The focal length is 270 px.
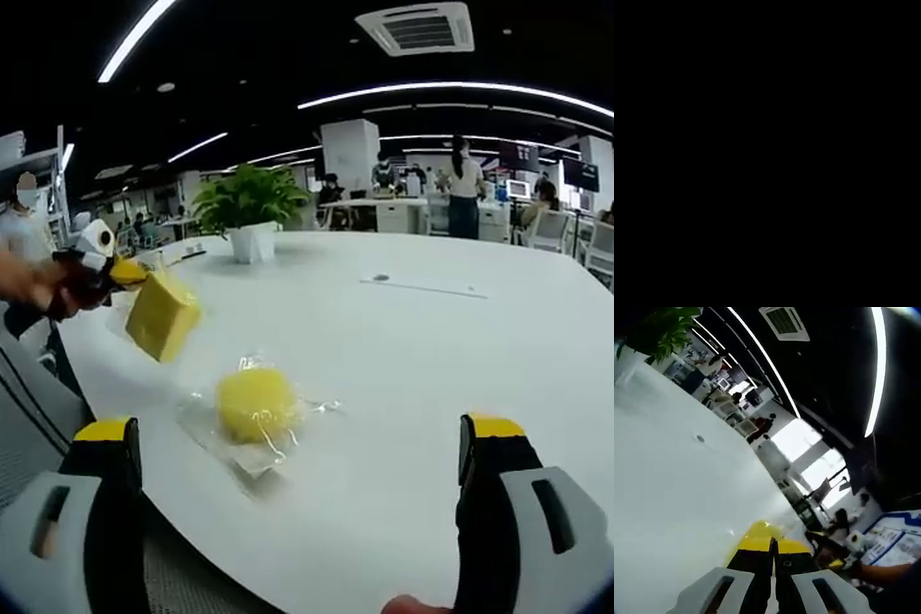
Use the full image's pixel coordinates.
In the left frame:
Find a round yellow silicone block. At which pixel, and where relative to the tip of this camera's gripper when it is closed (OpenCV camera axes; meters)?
[255,401], offset (-0.057, 0.037, 0.112)

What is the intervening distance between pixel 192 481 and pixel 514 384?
1.215ft

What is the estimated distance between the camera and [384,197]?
3.661 m

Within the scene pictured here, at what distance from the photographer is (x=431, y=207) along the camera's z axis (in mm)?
2779

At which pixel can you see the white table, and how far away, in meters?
(464, 346), 0.338 meters

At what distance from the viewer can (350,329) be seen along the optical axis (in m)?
0.426

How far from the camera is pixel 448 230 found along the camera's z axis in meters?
2.663

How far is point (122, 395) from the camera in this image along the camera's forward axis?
0.307 meters

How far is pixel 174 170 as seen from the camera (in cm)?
514.5

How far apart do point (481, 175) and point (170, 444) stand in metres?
2.999

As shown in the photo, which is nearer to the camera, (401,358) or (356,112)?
(401,358)

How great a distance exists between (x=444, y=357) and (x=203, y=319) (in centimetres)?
44.0

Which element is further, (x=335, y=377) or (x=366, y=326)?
(x=366, y=326)

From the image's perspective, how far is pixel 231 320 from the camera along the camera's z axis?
1.640 ft

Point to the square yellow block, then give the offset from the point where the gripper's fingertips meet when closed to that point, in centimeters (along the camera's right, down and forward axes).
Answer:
[161,316], offset (-16.2, -4.2, 12.9)

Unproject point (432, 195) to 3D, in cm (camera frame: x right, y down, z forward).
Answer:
(148.2, -129.9, 271.5)

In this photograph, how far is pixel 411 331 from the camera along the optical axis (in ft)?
1.293

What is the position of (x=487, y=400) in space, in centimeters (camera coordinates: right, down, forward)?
(20.3, 10.6, 23.9)

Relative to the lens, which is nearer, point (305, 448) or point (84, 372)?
point (305, 448)

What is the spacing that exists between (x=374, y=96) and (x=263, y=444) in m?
5.249

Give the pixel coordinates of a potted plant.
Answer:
(247, 204)
